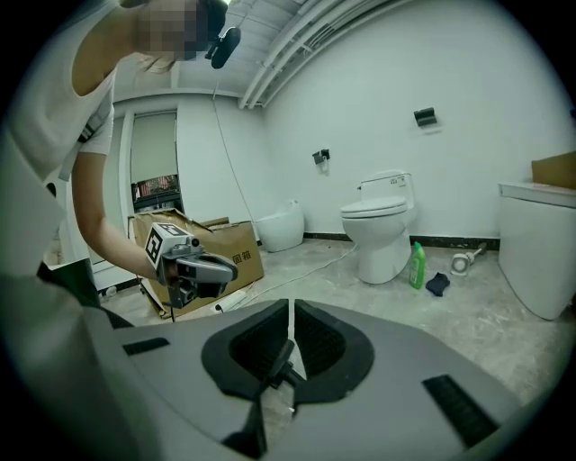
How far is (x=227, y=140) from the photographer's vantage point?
1848 mm

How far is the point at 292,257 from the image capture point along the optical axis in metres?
1.412

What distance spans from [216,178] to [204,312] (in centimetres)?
176.8

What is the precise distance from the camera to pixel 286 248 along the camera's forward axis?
1.716 meters

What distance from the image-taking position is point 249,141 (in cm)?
206.3

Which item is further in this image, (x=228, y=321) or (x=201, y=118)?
(x=201, y=118)

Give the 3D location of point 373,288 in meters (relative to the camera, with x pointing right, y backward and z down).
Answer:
(0.461, -0.644, 0.323)

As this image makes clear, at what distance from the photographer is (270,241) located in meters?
1.675

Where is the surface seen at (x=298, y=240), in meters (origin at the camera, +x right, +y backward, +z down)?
(0.124, -1.791, 0.148)

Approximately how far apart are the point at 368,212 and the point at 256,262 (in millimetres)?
817

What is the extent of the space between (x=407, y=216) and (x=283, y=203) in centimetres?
156.4

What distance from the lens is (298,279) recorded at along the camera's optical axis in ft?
3.043

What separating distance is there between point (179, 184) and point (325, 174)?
192.4 centimetres

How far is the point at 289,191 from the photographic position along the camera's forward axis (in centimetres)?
215.9

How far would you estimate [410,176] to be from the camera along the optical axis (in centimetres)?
72.1

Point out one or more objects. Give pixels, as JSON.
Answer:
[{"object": "nozzle", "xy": [278, 363]}]

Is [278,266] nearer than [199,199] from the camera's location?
Yes

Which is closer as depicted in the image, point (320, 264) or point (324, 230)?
point (320, 264)
